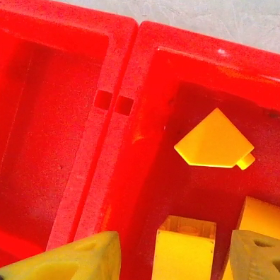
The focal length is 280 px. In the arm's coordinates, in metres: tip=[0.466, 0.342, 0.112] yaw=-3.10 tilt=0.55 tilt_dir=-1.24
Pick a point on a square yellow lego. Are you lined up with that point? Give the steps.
Square yellow lego: pixel (184, 261)
Going straight down, the gripper lands at: (197, 204)
Gap right in the picture ≈ -0.005 m
Gap up in the picture ≈ -0.026 m
Picture right, in the arm's axes = (cos(yaw), sin(yaw)) = (cos(-3.10), sin(-3.10)) = (-0.999, -0.042)
Picture up, in the arm's axes = (-sin(yaw), cos(yaw)) = (0.042, -0.999)
Move = gap right × picture right + gap up × picture up = -0.005 × (-0.999, -0.042) + (-0.026) × (0.042, -0.999) = (0.004, 0.026) m
Target = tip + move = (0.466, 0.342) + (0.004, 0.026) = (0.470, 0.368) m
Distance to move = √(0.004² + 0.026²) = 0.026 m
Lined up (within 0.02 m)? 0.026 ≥ 0.02, so no
